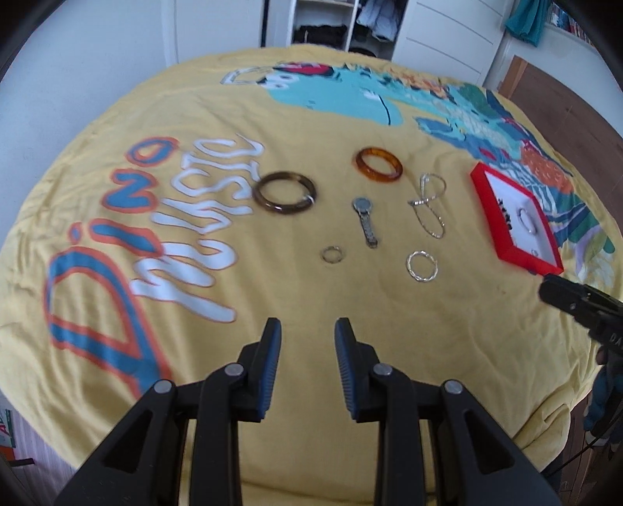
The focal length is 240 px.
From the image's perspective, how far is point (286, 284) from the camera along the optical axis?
0.218 meters

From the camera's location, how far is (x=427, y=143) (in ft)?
1.330

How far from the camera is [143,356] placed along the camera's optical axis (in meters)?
0.158

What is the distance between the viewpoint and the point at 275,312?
7.97 inches

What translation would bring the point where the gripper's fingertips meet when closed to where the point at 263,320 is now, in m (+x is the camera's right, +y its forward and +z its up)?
(-0.038, 0.067, -0.015)

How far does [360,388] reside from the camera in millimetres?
72

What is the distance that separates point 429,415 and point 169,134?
474mm

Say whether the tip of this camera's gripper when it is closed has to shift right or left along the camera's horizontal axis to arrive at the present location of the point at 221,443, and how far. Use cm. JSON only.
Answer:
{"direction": "left", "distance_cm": 2.2}

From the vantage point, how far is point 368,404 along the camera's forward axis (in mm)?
66

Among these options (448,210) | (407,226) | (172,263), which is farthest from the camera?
(448,210)

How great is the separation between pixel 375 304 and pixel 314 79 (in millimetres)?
635

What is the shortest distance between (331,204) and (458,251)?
180 mm

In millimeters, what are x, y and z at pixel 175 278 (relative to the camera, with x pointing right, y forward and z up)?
(-123, 196, -14)

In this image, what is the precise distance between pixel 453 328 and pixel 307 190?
23.7cm

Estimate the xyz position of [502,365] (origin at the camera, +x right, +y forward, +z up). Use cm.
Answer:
(23.3, 19.7, -12.4)

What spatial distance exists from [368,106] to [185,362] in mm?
589

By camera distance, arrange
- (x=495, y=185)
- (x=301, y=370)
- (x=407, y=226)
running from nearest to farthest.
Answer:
(x=301, y=370) < (x=407, y=226) < (x=495, y=185)

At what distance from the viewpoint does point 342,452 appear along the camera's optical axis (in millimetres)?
146

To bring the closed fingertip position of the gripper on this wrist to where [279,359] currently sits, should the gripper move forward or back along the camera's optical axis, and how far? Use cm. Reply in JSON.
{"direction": "forward", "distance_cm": 5.2}

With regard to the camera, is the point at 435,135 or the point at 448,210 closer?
the point at 448,210

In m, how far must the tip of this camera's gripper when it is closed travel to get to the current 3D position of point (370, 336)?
0.097

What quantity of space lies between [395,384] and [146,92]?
0.868m

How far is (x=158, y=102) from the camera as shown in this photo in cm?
40.4

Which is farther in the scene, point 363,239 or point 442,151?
point 442,151

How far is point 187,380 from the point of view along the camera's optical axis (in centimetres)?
15.7

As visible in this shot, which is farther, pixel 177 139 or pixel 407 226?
pixel 177 139

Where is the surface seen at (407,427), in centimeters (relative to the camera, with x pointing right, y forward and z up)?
(2.8, 5.1, -4.6)
